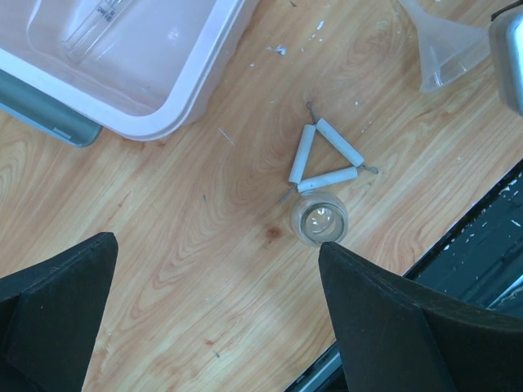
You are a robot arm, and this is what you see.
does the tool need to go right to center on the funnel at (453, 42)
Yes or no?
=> yes
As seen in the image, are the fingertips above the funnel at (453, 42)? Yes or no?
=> no
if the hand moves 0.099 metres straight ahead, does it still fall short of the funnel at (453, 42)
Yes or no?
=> yes
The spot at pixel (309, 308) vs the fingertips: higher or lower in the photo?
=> lower
